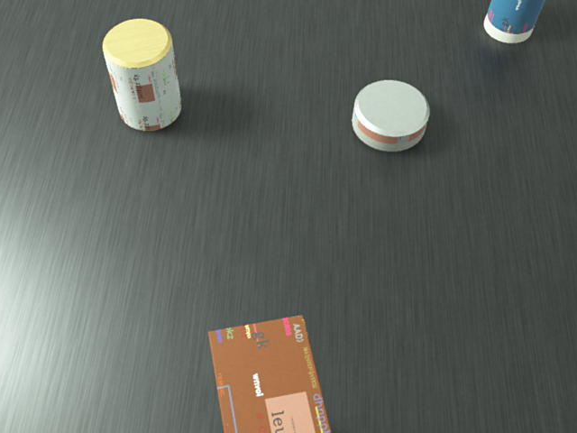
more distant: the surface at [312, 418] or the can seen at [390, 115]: the can seen at [390, 115]
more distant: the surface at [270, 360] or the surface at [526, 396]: the surface at [526, 396]
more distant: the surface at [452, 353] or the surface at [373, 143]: the surface at [373, 143]
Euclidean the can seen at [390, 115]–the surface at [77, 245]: 371 mm
